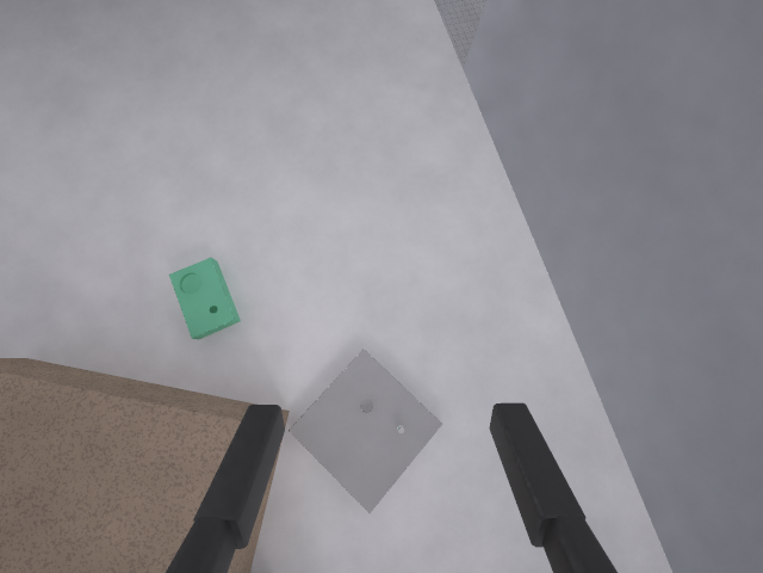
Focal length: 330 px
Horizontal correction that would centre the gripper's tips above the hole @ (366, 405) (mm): 22
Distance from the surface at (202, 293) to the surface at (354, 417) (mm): 173
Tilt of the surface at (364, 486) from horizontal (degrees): 0
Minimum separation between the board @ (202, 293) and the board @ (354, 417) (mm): 100
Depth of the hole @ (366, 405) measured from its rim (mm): 4
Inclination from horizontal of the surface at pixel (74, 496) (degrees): 0
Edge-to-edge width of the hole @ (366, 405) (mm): 11
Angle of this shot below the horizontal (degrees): 78
